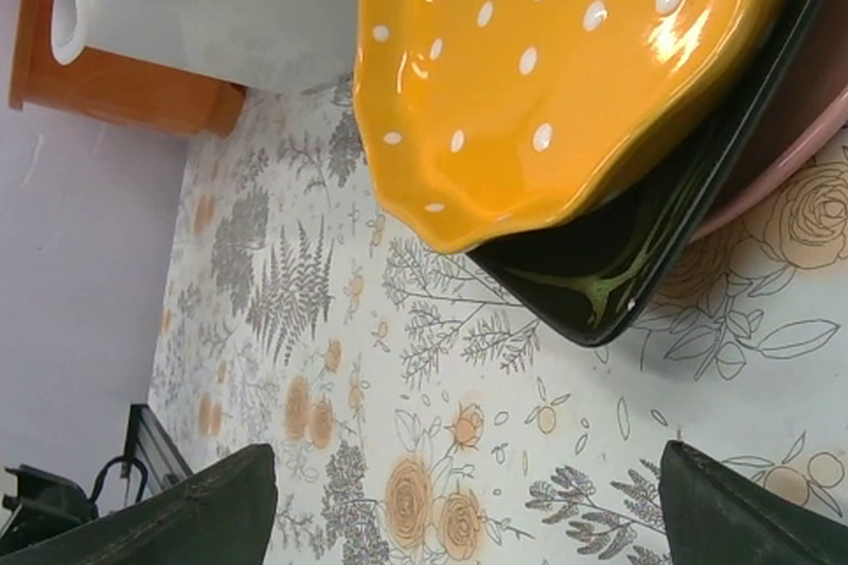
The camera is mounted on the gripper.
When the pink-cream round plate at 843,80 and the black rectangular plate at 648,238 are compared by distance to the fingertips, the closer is the black rectangular plate.
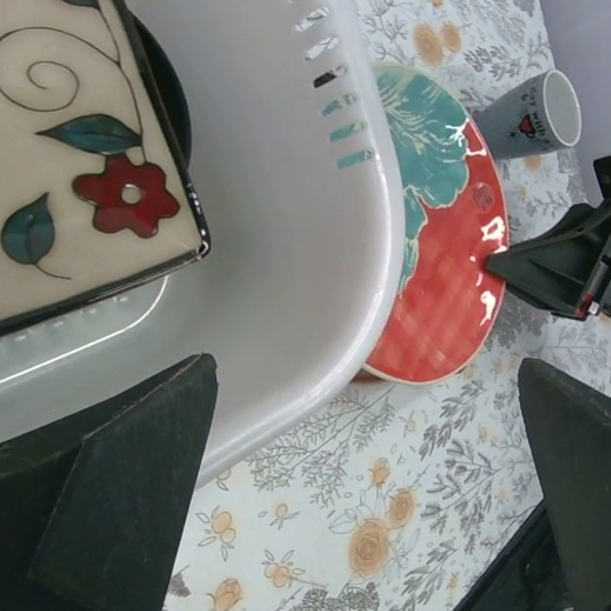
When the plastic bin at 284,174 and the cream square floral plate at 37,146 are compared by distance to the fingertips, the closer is the plastic bin.
